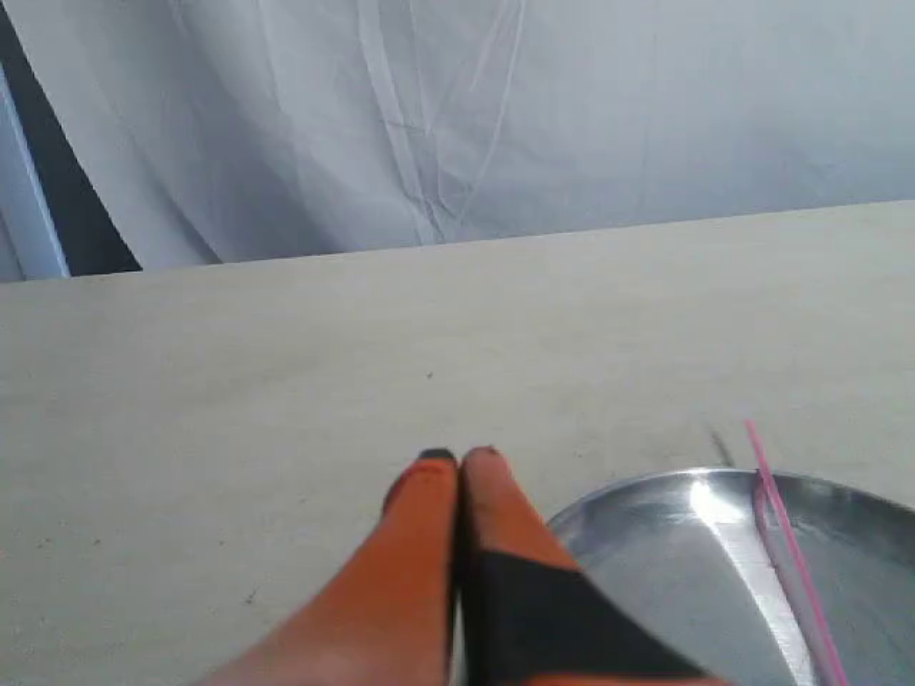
The plate @ (x=671, y=550) — left of the gripper or not? Answer yes or no.
no

Compute the distance along the gripper's forward axis from the finger tips to the plate @ (x=671, y=550). Measure in meters.
0.181 m

Along the gripper's pointing direction, how far is the fingertip plane from the stick @ (x=807, y=578), in meters?
0.163 m

